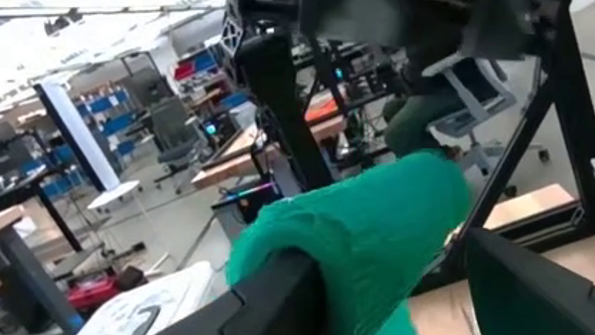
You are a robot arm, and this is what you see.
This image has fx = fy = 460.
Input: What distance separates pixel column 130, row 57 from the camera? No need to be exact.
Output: 520 centimeters.
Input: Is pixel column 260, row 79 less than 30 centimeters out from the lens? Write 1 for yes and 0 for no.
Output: 0
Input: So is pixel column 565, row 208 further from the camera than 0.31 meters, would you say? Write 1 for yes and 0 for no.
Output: 1
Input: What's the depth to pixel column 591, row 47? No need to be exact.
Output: 409 centimeters.
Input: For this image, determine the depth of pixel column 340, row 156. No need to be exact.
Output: 329 centimeters.
